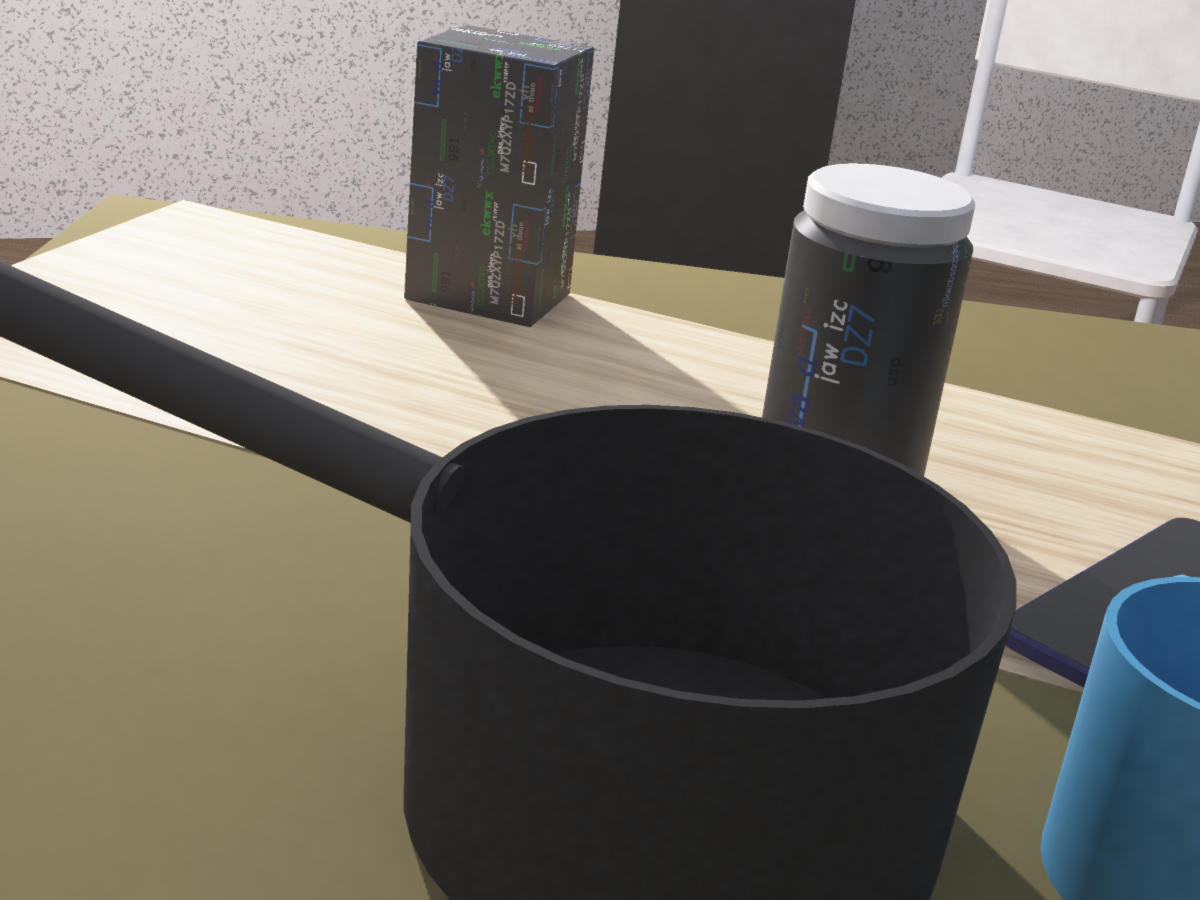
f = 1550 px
[request] Range to the pot near (x=647, y=597)? Report lengths in mm.
[reply] 538 millimeters
[request] Tell me how far into the scene the spot at (x=974, y=501) sits, measured from the camera. Report lengths in mm.
[reply] 686 millimeters
[request] So which is further, the jar near (x=871, y=307) or the box near (x=496, y=172)?
[reply] The box
[request] Not the pixel distance, the real one: how far is the box near (x=496, y=172) from the spot at (x=639, y=401)? Report lengths in mm.
[reply] 145 millimeters
[request] depth from camera for the mug near (x=1134, y=756)
Report lengths in mm.
[reply] 422 millimeters
[request] What's the z-distance of the spot at (x=70, y=708) from the camera? Report lengths in mm.
[reply] 487 millimeters
